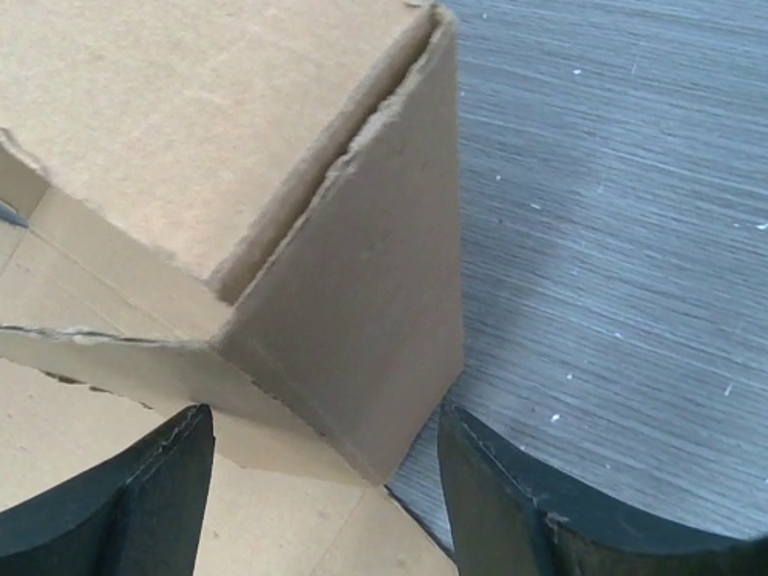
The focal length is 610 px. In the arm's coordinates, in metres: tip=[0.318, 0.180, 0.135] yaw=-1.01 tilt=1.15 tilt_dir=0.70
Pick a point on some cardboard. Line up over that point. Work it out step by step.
Cardboard: pixel (229, 138)
Spot straight below the gripper: (319, 414)
Offset right in the picture ≈ 0.009 m (measured parallel to the ground, though from here the point appears left of the landing spot)
Offset up in the picture ≈ 0.032 m
Picture right, in the arm's axes = (cos(yaw), sin(yaw)) = (cos(-1.01), sin(-1.01)) = (0.532, -0.847)
Picture up, in the arm's axes = (-sin(yaw), cos(yaw)) = (0.847, 0.532)
Move = offset right × picture right + offset up × picture up = 0.009 × (0.532, -0.847) + 0.032 × (0.847, 0.532) = (0.032, 0.009) m
Goal = tip + move = (0.318, 0.180) + (0.032, 0.009) = (0.350, 0.189) m
Distance to move = √(0.032² + 0.009²) = 0.033 m
Lined up already (within 0.02 m)? 0.033 ≥ 0.02, so no
